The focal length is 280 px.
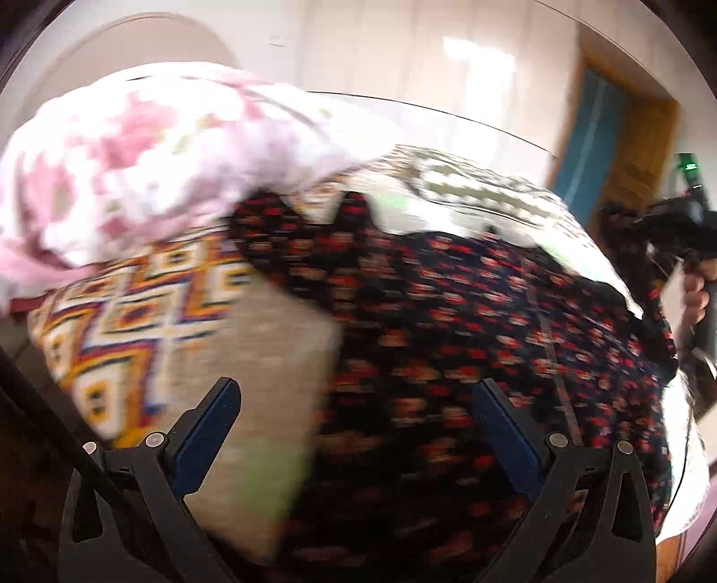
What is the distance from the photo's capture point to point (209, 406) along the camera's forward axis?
0.08m

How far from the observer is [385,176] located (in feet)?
2.36

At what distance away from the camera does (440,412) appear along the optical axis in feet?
0.72

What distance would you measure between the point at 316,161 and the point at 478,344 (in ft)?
1.53

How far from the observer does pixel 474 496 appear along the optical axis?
0.527 ft

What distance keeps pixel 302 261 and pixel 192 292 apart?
14.8 cm

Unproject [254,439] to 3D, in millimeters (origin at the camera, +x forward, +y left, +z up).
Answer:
(180, 77, -105)

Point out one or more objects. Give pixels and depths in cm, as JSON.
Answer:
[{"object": "bright diamond-patterned blanket", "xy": [134, 314], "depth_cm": 25.5}, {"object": "bed", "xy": [277, 340], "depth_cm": 26.1}, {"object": "large dark floral dress", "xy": [448, 331], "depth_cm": 29.4}]

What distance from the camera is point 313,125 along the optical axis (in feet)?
1.50

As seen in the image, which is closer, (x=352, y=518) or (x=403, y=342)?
(x=352, y=518)

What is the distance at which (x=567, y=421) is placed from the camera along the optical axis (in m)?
0.21

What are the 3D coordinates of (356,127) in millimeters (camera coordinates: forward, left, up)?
(595, -1, 437)

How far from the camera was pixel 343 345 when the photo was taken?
0.26 meters

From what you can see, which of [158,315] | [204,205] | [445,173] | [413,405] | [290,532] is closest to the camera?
[290,532]

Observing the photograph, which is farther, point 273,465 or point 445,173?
point 445,173

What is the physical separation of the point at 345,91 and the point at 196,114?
6.509 ft

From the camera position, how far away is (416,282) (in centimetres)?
34.8

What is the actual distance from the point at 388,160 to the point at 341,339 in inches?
35.55
